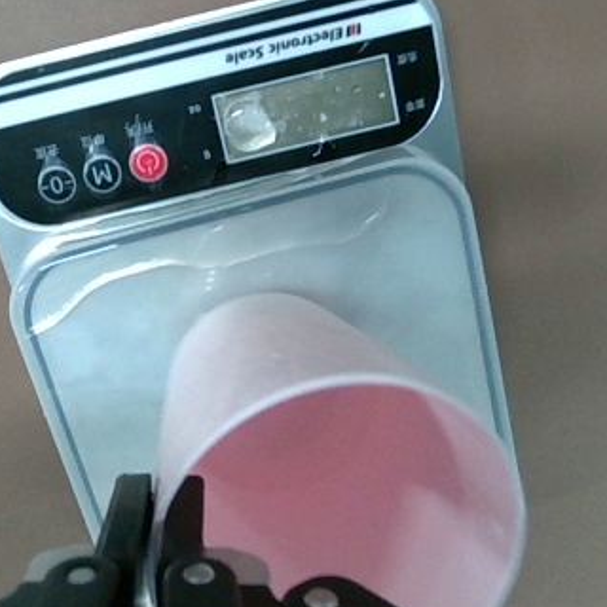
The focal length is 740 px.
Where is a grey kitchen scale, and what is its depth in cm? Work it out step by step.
Pixel: (181, 167)
Opposite edges: (12, 297), (470, 207)
Size in the image = √((470 − 12)² + (297 − 207)²) = 467 px
Real size ≈ 14.0 cm
Depth = focal length × real size ÷ size in the image = 740 × 14.0 ÷ 467 = 22.2 cm
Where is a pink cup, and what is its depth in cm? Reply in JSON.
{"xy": [340, 467], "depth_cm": 22.7}
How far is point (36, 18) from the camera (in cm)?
23.3
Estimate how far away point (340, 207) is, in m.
0.217
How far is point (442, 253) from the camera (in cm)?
22.0
